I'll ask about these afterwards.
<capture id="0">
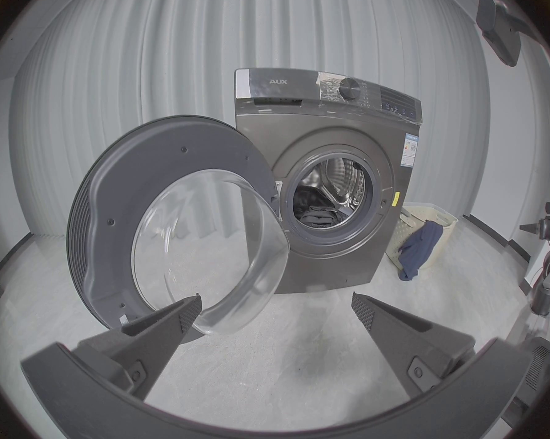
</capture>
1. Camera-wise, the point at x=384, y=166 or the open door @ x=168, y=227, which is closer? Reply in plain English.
Looks like the open door @ x=168, y=227.
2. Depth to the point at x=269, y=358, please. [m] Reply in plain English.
0.460 m.
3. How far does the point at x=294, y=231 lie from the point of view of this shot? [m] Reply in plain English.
About 0.545 m.
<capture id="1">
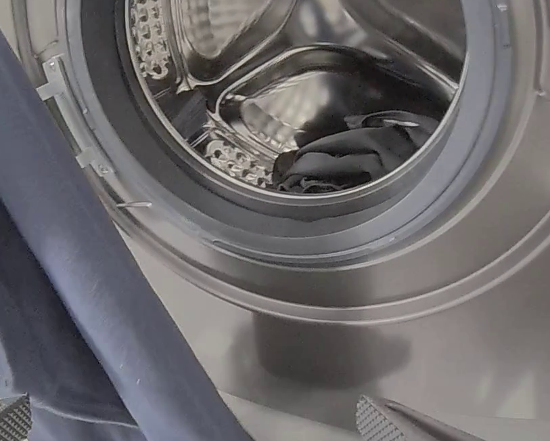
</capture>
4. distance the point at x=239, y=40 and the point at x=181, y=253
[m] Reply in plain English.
0.345 m or so.
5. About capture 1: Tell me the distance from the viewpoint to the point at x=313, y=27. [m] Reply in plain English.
It's 0.450 m away.
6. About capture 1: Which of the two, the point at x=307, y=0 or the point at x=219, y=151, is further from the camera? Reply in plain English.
the point at x=219, y=151
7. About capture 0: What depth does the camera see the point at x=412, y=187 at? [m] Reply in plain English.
Its depth is about 1.098 m.
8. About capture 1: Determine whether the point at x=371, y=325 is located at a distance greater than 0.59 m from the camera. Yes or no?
No.
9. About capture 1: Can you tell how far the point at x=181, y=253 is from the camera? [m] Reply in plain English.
Maybe 0.365 m.
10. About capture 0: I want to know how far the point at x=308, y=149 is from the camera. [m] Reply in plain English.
That's 0.422 m.
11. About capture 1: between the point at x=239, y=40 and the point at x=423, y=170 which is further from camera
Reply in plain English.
The point at x=239, y=40 sits farther back.
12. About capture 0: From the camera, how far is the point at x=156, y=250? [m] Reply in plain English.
It's roughly 0.180 m from the lens.
